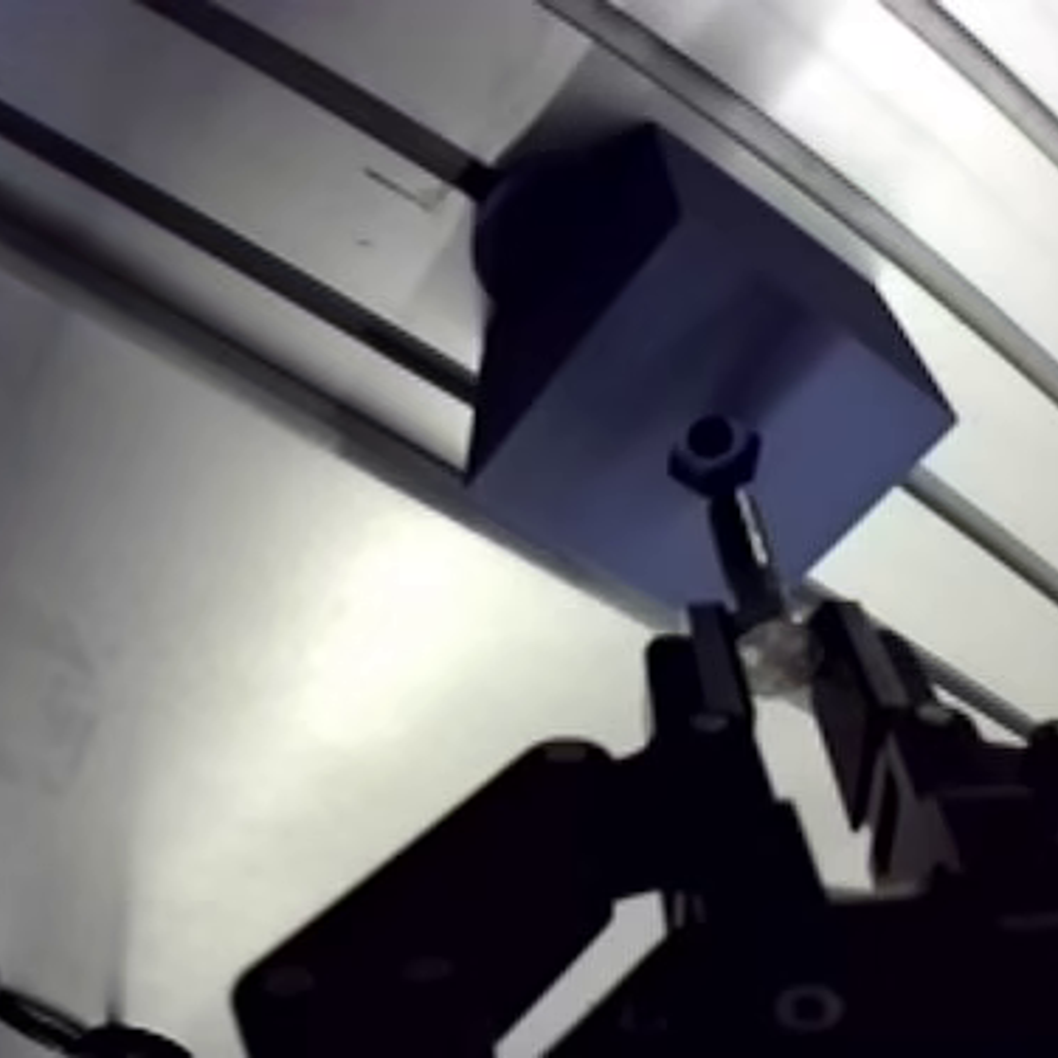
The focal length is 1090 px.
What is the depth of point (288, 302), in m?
0.27
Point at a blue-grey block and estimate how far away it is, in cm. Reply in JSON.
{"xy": [676, 310], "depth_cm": 20.0}
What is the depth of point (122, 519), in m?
0.30
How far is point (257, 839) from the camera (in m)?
0.38
